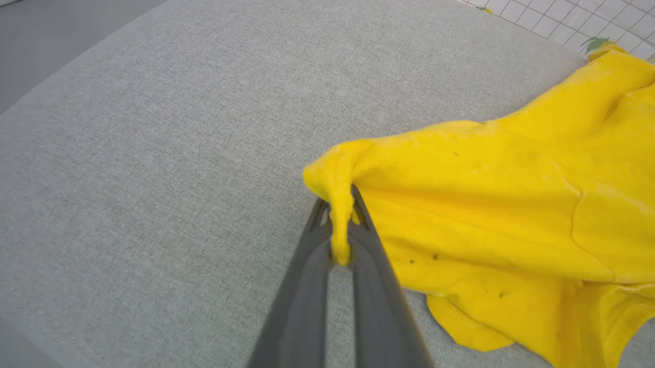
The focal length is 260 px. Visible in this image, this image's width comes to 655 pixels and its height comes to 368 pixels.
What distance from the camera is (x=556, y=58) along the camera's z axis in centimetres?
27.8

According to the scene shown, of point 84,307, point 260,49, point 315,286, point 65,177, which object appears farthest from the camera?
point 260,49

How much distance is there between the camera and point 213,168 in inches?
6.51

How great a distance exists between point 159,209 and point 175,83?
0.332 ft

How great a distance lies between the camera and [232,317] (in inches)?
5.39

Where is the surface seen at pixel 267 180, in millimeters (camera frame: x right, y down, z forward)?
(-38, -3, 165)

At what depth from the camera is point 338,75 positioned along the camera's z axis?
0.211m

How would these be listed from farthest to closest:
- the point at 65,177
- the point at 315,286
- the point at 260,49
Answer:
the point at 260,49 → the point at 65,177 → the point at 315,286

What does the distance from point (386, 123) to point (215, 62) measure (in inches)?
5.73

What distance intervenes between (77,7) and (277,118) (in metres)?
1.050

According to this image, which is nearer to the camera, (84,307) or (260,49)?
(84,307)

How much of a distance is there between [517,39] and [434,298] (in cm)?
31.8

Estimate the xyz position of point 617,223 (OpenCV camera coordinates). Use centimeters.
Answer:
(17.5, 2.4, 14.7)

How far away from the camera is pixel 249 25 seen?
0.233m

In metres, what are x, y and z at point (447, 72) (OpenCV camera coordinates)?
(0.108, -0.101, 0.227)

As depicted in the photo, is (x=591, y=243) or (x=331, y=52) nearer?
(x=591, y=243)

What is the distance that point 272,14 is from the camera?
9.66 inches

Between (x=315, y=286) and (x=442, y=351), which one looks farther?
(x=442, y=351)

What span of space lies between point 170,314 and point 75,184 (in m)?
0.103

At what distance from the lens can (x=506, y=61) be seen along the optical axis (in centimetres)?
25.1

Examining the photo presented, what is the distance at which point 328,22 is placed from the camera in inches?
9.63

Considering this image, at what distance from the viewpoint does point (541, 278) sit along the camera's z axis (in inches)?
5.86

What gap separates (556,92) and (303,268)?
260mm
